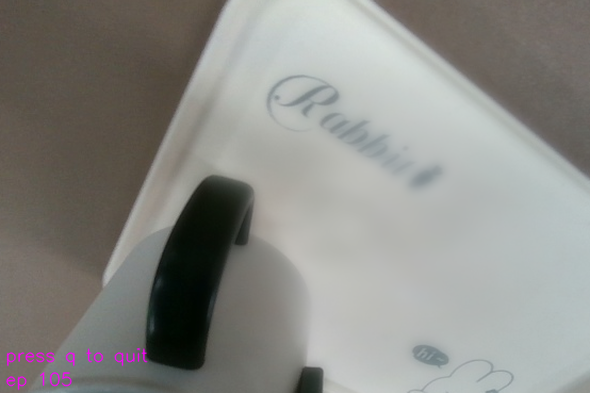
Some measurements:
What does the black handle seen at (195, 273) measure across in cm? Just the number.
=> 1.6
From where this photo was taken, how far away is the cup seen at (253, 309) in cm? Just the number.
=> 13.7
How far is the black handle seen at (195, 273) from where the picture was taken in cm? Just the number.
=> 10.5
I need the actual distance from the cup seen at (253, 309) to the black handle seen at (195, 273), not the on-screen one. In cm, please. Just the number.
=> 3.6
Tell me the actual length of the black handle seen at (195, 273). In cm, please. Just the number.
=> 5.7
